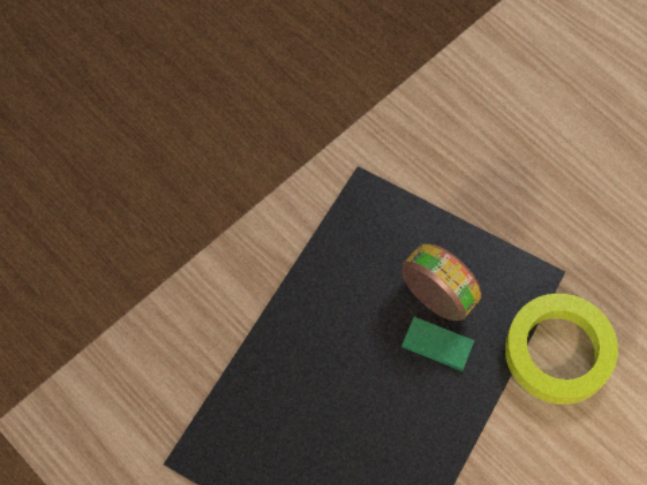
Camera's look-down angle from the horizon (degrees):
65 deg
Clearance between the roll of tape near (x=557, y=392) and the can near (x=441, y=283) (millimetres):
42 mm
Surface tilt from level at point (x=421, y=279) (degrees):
89 deg
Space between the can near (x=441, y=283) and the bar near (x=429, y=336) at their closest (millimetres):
11 mm
